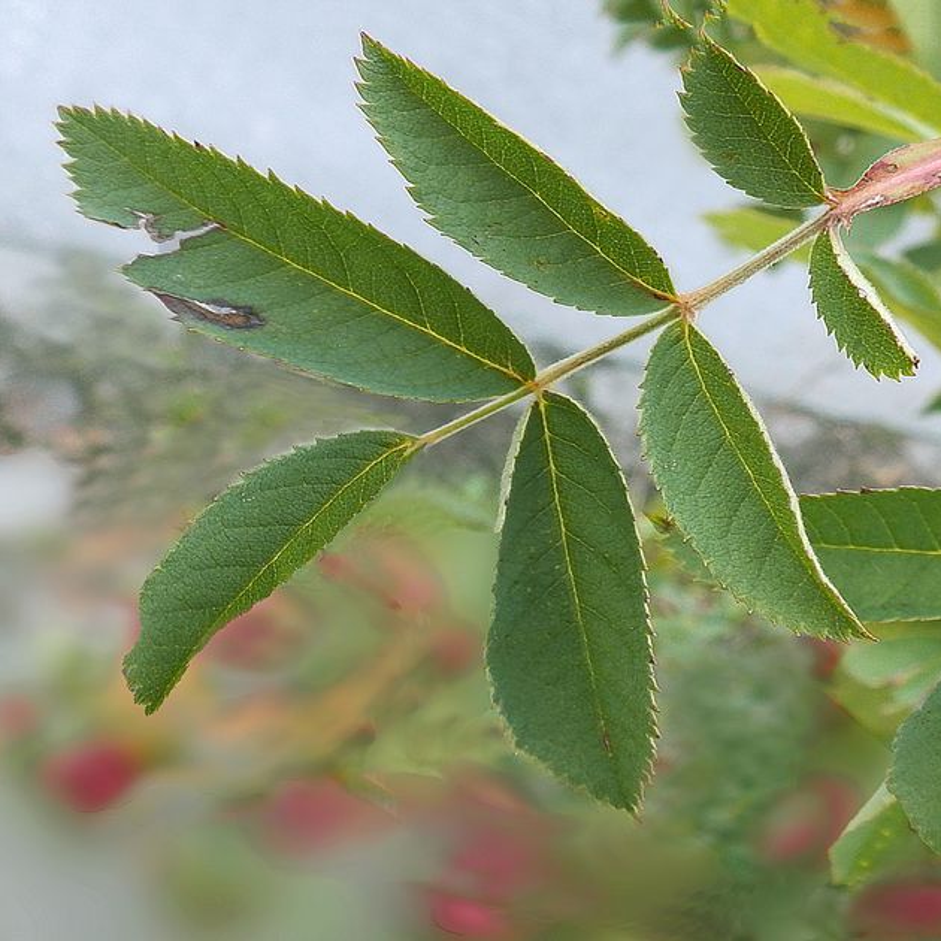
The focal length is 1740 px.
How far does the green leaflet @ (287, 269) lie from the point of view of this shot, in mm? around 126 mm
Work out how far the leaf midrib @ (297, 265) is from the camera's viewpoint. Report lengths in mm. around 126 mm
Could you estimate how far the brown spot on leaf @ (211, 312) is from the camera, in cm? around 12.5 cm
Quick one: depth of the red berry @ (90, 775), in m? around 0.216 m
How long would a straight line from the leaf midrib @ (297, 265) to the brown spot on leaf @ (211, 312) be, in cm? around 0.7 cm
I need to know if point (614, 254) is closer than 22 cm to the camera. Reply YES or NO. YES
